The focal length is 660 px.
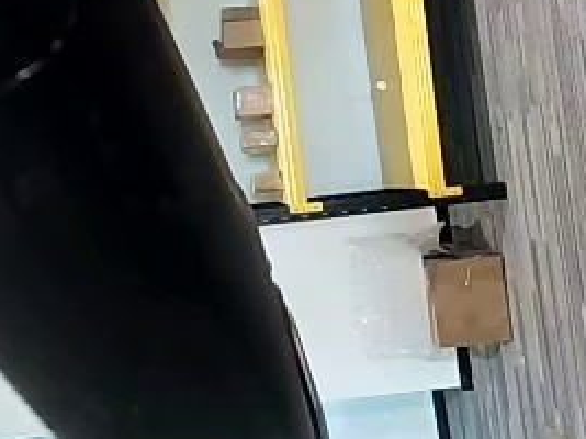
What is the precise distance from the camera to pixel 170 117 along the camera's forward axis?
0.210 feet

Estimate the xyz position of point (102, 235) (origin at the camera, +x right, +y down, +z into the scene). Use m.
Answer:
(-0.019, 0.002, 0.063)

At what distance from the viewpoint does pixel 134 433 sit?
7.8 centimetres

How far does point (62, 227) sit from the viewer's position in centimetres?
6.1

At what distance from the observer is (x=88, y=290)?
0.065m

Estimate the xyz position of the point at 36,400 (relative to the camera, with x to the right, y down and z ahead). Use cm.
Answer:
(-2.9, 2.0, 7.4)

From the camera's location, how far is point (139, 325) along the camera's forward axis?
2.73 inches

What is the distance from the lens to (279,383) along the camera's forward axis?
0.086 meters

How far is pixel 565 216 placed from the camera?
167.6 cm

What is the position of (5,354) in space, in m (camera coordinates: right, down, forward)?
(-0.030, 0.014, 0.069)

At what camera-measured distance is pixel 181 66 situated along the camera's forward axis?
0.067 metres

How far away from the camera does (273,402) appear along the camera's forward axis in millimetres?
85
